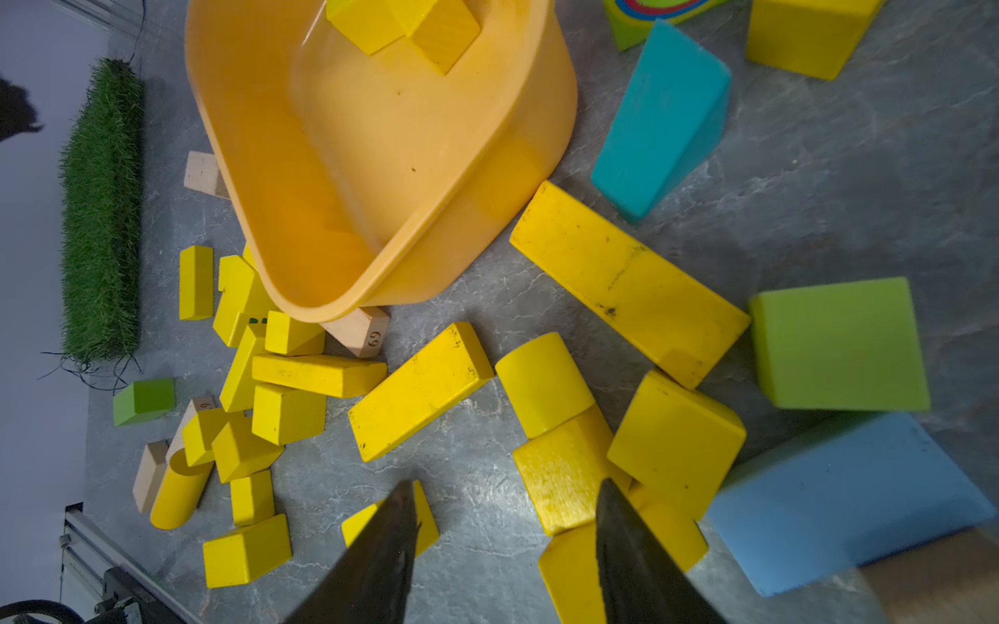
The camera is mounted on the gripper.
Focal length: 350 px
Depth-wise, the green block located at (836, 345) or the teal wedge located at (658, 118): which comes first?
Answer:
the green block
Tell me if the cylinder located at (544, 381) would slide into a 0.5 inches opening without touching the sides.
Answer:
nope
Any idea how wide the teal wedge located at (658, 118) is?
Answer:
1.4 inches
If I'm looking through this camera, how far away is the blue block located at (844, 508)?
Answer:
3.9 inches
